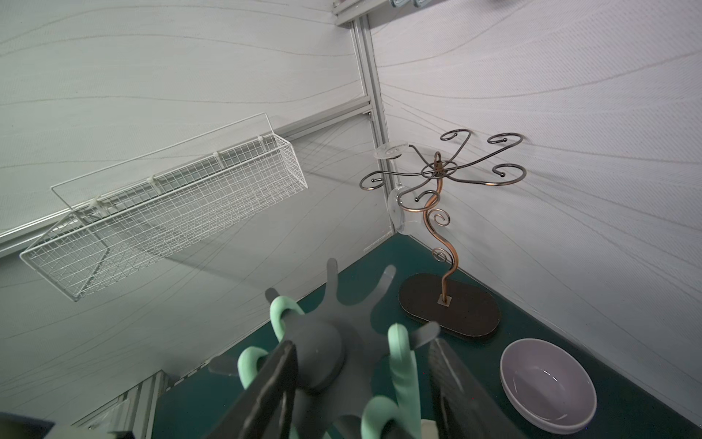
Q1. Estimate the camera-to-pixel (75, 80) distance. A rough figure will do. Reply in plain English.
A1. 380 millimeters or so.

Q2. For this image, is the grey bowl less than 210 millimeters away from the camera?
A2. No.

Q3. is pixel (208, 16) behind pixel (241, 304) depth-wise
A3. No.

